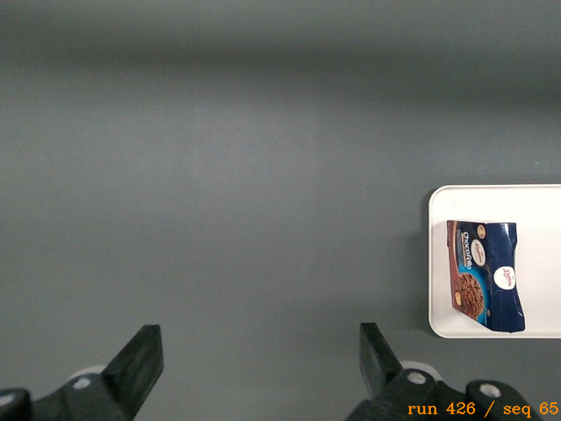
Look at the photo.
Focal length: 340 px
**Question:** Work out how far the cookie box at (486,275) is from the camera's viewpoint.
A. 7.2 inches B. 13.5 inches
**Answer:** B

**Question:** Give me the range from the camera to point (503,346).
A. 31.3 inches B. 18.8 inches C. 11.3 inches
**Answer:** B

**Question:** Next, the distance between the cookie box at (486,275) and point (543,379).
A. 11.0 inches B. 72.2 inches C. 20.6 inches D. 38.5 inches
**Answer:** A

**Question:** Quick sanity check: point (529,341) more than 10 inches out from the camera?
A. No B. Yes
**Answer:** B

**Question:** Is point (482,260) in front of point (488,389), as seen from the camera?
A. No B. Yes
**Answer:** A

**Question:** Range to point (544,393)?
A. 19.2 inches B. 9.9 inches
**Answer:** A

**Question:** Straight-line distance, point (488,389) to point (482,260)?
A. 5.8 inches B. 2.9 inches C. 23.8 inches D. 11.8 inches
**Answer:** D

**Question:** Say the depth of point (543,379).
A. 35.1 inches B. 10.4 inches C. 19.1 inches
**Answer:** C

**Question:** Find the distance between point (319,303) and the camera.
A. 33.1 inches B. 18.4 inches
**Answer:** B

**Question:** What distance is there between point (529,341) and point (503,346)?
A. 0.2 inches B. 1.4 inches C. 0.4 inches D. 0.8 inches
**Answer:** B

